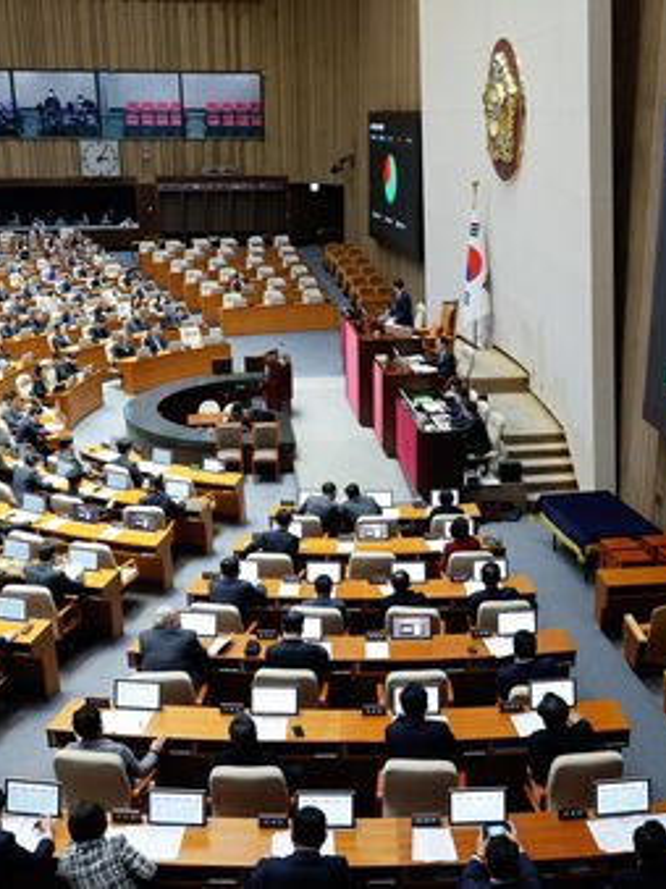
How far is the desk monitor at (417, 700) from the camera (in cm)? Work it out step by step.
Edge pixels: (395, 700), (440, 700)
Real size ≈ 31.0 cm
Size in pixels = 440 - 395 = 45 px
Focal length ≈ 1070 px
Depth = focal length * real size / size in pixels = 1070 * 31.0 / 45 = 737.1 cm
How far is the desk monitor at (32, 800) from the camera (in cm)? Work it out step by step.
Edge pixels: (5, 798), (61, 799)
Real size ≈ 31.3 cm
Size in pixels = sqrt((61 - 5)^2 + (799 - 798)^2) = 56 px
Depth = focal length * real size / size in pixels = 1070 * 31.3 / 56 = 598.1 cm
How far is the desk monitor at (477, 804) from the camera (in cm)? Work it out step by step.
Edge pixels: (449, 806), (507, 806)
Real size ≈ 32.3 cm
Size in pixels = 507 - 449 = 58 px
Depth = focal length * real size / size in pixels = 1070 * 32.3 / 58 = 595.9 cm
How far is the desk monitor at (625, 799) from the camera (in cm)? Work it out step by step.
Edge pixels: (594, 799), (650, 795)
Real size ≈ 32.3 cm
Size in pixels = sqrt((650 - 594)^2 + (799 - 795)^2) = 56 px
Depth = focal length * real size / size in pixels = 1070 * 32.3 / 56 = 617.2 cm
